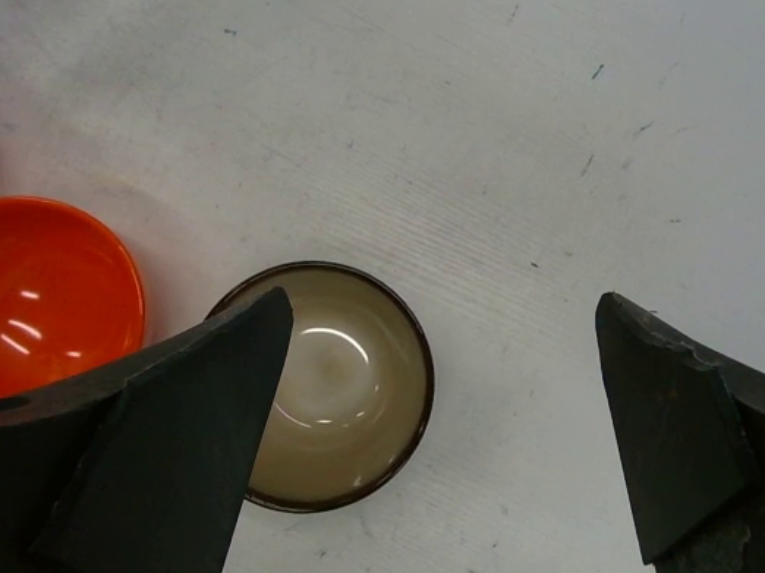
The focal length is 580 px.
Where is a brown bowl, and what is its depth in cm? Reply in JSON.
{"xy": [353, 402], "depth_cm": 30.7}
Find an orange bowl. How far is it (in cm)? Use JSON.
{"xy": [71, 292], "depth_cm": 28.5}
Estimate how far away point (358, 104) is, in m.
0.34
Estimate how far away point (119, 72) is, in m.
0.32
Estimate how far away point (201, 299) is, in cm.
31.4
